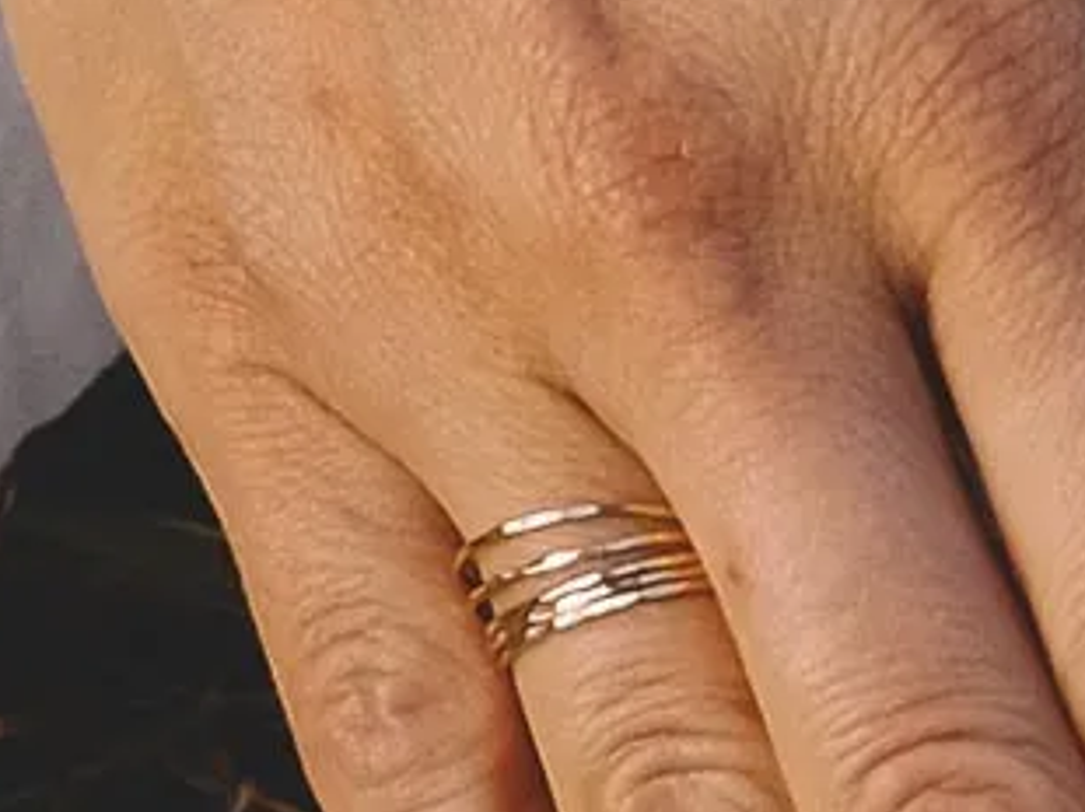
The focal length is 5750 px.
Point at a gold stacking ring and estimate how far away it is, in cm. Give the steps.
Location: (575, 572)
Endpoints: (463, 589), (694, 547)
Size in the image = sqrt((694 - 463)**2 + (589 - 547)**2) = 235 px
True size ~ 1.6 cm
Depth = focal length * true size / size in the image = 5750 * 1.6 / 235 = 39.1 cm
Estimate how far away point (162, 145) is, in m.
0.416
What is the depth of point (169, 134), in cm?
41.6
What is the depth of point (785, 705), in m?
0.388
